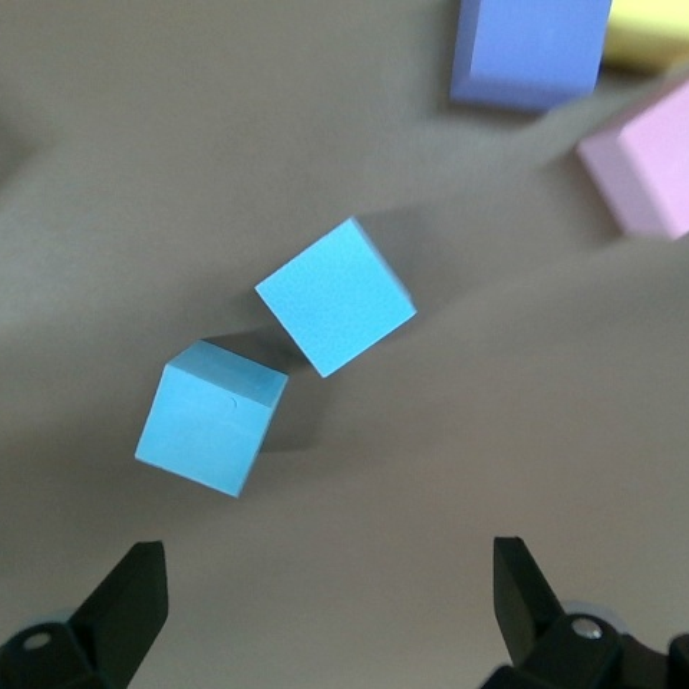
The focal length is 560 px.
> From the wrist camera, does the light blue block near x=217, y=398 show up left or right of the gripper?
left
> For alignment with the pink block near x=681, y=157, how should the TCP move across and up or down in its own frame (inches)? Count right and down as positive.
6.5, -5.5
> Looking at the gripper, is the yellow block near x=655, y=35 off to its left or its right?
right
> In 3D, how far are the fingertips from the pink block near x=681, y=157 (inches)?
9.8
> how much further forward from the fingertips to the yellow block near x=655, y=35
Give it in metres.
0.119
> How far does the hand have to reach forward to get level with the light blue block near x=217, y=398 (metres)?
0.139
